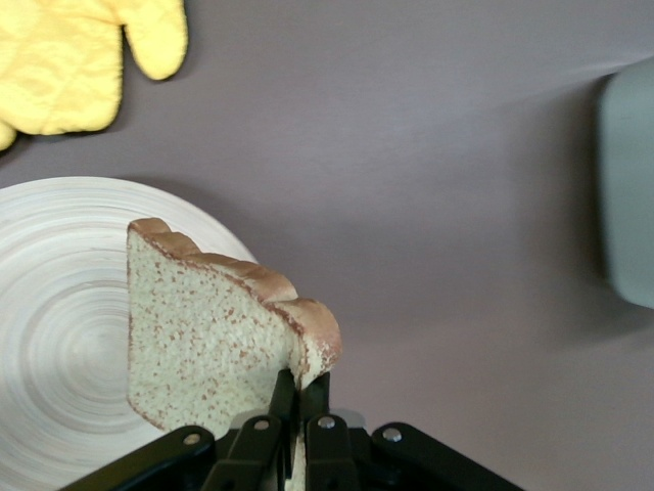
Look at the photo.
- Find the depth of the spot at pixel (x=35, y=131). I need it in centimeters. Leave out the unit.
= 29.8
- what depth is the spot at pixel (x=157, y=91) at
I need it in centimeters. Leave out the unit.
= 32.7
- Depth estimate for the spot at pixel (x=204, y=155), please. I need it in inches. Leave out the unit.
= 13.4
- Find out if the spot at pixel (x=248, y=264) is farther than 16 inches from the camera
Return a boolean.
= False
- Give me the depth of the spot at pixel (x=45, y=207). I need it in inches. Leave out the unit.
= 11.7
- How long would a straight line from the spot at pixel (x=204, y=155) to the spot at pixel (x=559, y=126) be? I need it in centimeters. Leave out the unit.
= 35.0
